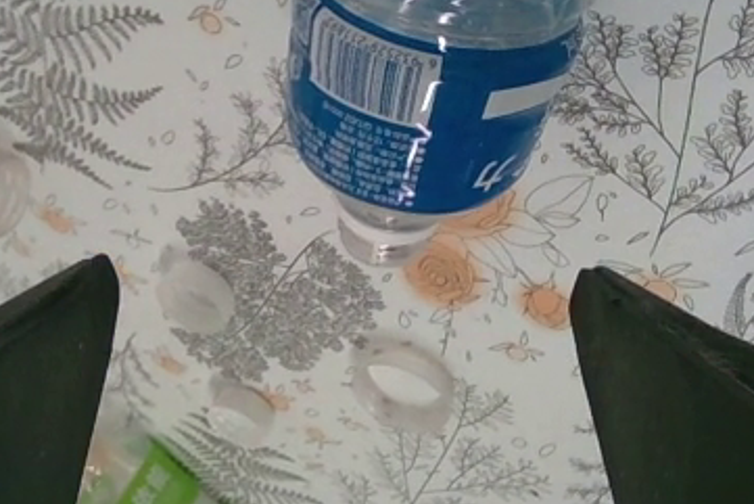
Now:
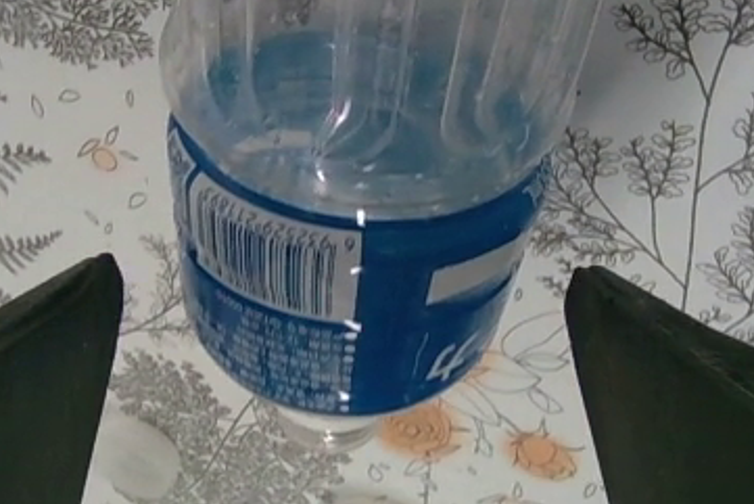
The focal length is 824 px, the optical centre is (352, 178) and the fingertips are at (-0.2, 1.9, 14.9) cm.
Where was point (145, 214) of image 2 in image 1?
[238, 74]
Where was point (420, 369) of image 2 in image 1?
[470, 176]
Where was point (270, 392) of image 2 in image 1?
[353, 187]
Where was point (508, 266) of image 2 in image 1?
[545, 105]
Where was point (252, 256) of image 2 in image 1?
[358, 71]
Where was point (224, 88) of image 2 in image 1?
out of view
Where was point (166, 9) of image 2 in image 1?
out of view
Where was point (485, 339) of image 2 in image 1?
[519, 167]
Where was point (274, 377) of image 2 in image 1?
[358, 174]
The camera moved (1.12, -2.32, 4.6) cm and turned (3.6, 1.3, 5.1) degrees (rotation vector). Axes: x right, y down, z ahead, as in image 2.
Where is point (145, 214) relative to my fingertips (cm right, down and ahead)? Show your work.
Same point in image 1: (238, 74)
Lens distortion: small
With the camera's turn undone = (238, 74) rotated by (-3.6, -1.3, -5.1) degrees = (213, 137)
Shift in y = 137 − 214 = -77 px
Pixels from centre = 137 − 178 = -41 px
Depth = (focal length × move down − pixels from centre × move ahead) ÷ shift = (824 × (-2.32) − (-41) × 4.6) ÷ (-77) = (-1911.68 − (-188.6)) ÷ (-77) = -1723.08 ÷ (-77) = 22.4 cm
Right of the camera = (x − centre x) × depth ÷ focal length = (145 − 352) × 22.4 ÷ 824 = -5.6 cm
Down from the camera = (y − centre y) × depth ÷ focal length = (214 − 178) × 22.4 ÷ 824 = 1.0 cm
From the fingertips = (right, down, depth) − fingertips = (-5.6, 1.0, 22.4) − (-0.2, 1.9, 14.9) = (-5.4, -0.9, 7.5) cm
Would the fingertips close on that exact spot? no
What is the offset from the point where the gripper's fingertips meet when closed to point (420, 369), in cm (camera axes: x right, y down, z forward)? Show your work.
Same point in image 1: (470, 176)
Lens distortion: small
With the camera's turn undone = (470, 176) rotated by (-3.6, -1.3, -5.1) degrees = (453, 218)
Shift in y = 218 − 369 = -151 px
Pixels from centre = 218 − 178 = 40 px
Depth = (focal length × move down − pixels from centre × move ahead) ÷ shift = (824 × (-2.32) − 40 × 4.6) ÷ (-151) = (-1911.68 − 184) ÷ (-151) = -2095.68 ÷ (-151) = 13.9 cm
Right of the camera = (x − centre x) × depth ÷ focal length = (420 − 352) × 13.9 ÷ 824 = 1.1 cm
Down from the camera = (y − centre y) × depth ÷ focal length = (369 − 178) × 13.9 ÷ 824 = 3.2 cm
From the fingertips = (right, down, depth) − fingertips = (1.1, 3.2, 13.9) − (-0.2, 1.9, 14.9) = (1.3, 1.3, -1.0) cm
Would the fingertips close on that exact spot? yes
